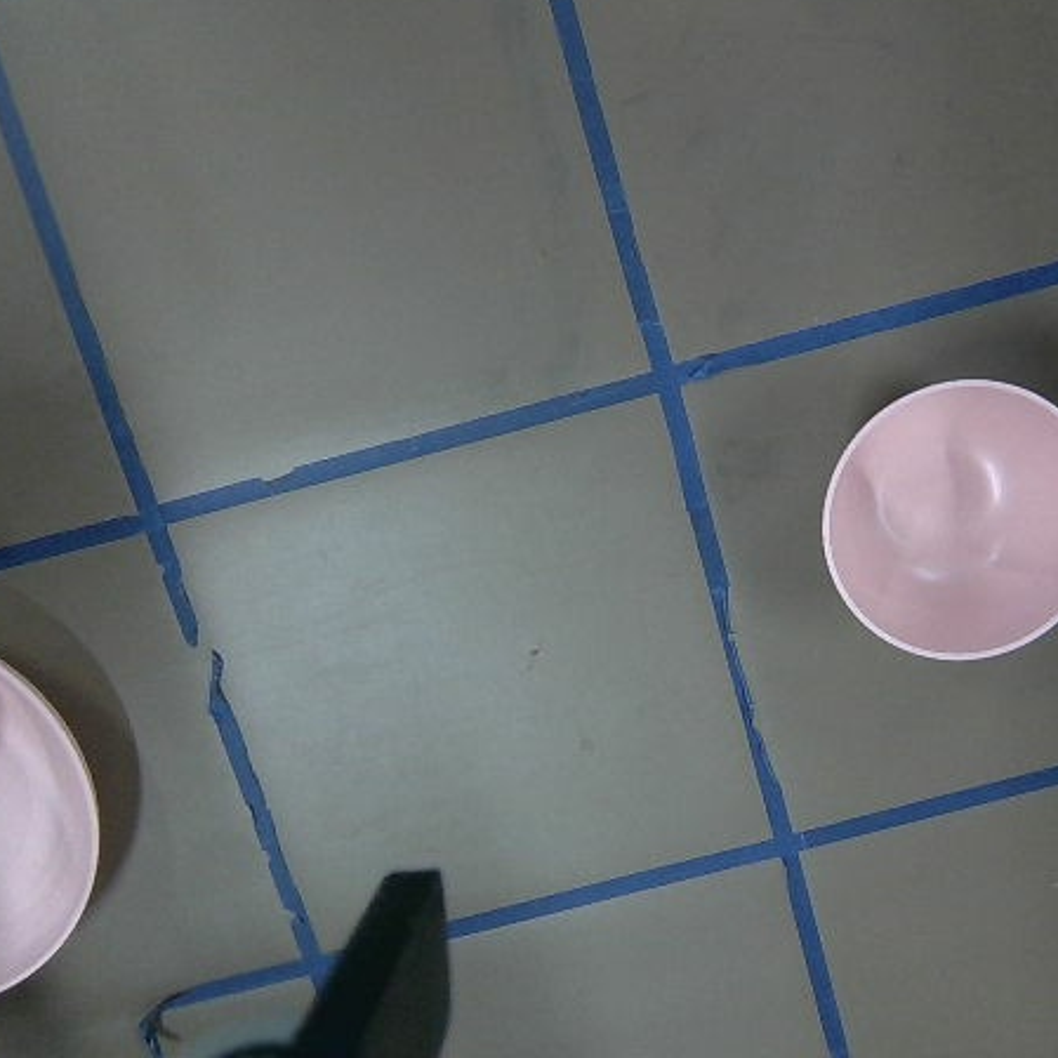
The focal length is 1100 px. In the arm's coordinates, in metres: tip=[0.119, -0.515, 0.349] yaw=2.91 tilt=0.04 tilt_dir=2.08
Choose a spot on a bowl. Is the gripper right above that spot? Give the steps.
Bowl: at (964, 514)
Spot straight below the gripper: (702, 519)
Gap right in the picture ≈ 0.122 m
Gap up in the picture ≈ -0.001 m
Picture right, in the arm's axes = (cos(yaw), sin(yaw)) = (cos(2.91), sin(2.91)) = (-0.973, 0.230)
Picture up, in the arm's axes = (-sin(yaw), cos(yaw)) = (-0.230, -0.973)
Move = gap right · picture right + gap up · picture up = 0.122 · (-0.973, 0.230) + (-0.001) · (-0.230, -0.973) = (-0.118, 0.029) m
Goal = tip + move = (0.119, -0.515) + (-0.118, 0.029) = (0.001, -0.486) m
Distance to move = √((-0.118)² + 0.029²) = 0.122 m
Lined up (within 0.02 m)? 0.122 ≥ 0.02, so no
